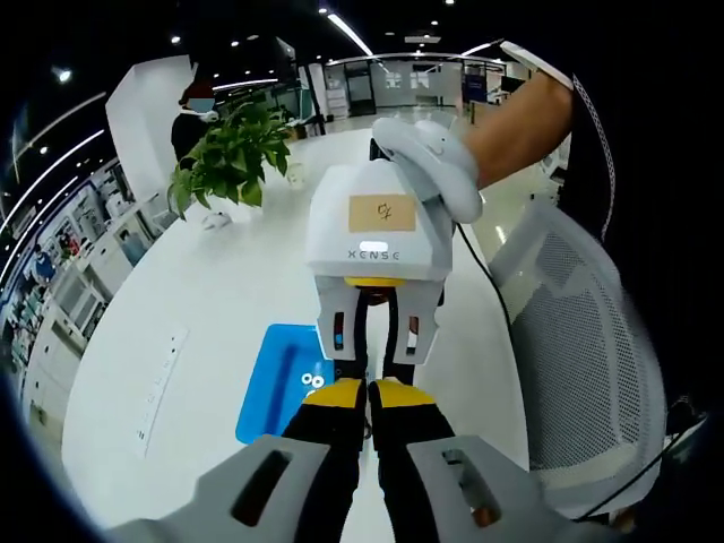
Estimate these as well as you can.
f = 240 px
Prompt: In the image, does the blue container at [292, 368] appear up or down from the tan label?
Response: Down

Prompt: If someone dragged the tan label to the blue container at [292, 368], would that drag bring the object closer to the camera or farther from it?
Response: Farther

